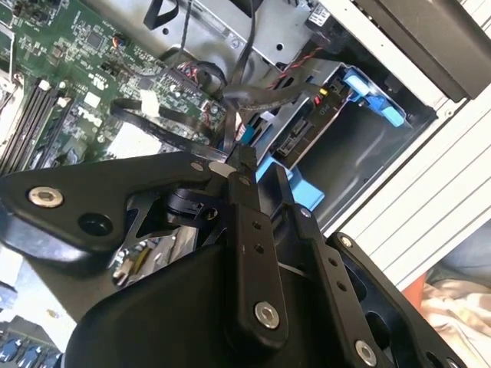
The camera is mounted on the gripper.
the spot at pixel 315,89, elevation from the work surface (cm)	15.2
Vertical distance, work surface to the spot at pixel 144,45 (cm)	0.0
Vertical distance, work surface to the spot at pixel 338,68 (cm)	14.4
